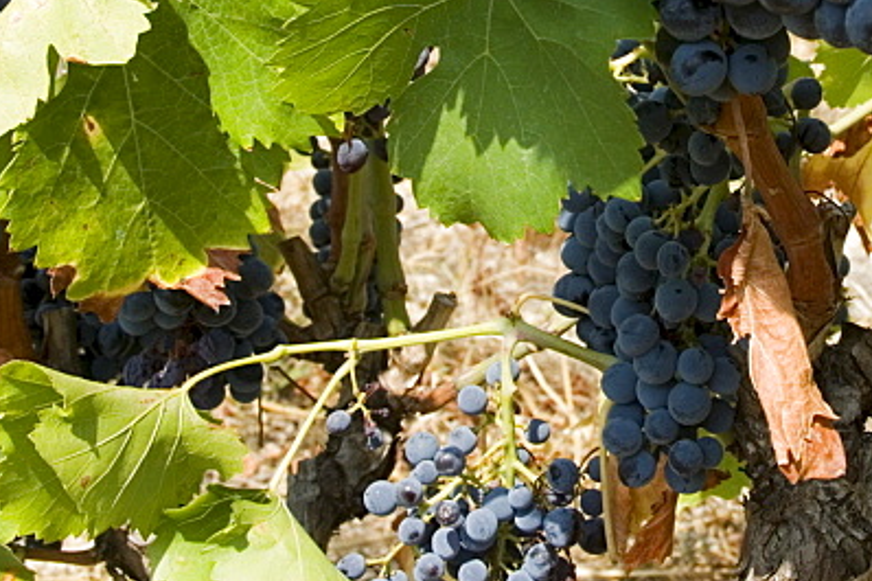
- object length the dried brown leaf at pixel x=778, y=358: 82mm.
